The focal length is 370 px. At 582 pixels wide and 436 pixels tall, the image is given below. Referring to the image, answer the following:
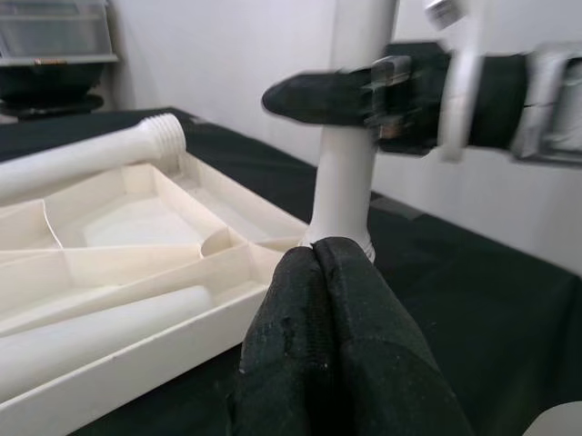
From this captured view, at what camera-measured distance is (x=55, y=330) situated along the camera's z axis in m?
0.194

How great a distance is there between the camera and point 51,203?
35.1 cm

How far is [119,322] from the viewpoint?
204 mm

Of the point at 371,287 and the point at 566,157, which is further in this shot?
the point at 566,157

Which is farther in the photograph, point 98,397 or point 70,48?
point 70,48

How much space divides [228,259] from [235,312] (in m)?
0.053

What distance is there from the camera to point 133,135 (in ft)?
1.372

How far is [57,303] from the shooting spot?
25.6 centimetres

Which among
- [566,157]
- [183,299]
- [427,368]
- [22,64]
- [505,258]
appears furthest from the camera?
[22,64]

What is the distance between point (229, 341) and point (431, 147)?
0.161 m

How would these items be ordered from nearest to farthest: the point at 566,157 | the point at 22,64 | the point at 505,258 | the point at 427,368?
the point at 427,368 → the point at 566,157 → the point at 505,258 → the point at 22,64

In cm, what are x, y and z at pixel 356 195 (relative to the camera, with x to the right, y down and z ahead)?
(3.7, -1.3, 22.7)

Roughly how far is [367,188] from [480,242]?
205 millimetres

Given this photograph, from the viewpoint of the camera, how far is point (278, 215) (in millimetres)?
327

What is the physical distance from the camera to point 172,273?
0.241 metres

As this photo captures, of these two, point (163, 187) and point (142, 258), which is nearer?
point (142, 258)

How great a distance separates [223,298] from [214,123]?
0.596m

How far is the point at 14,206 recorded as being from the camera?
332 millimetres

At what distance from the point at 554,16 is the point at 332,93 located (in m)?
0.246

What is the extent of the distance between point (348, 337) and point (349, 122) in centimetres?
14.4

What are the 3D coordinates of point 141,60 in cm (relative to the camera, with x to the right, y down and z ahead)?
(-38.8, -39.9, 93.7)

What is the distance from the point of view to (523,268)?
0.339 m

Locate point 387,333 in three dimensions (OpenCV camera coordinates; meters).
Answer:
(0.015, 0.019, 0.061)
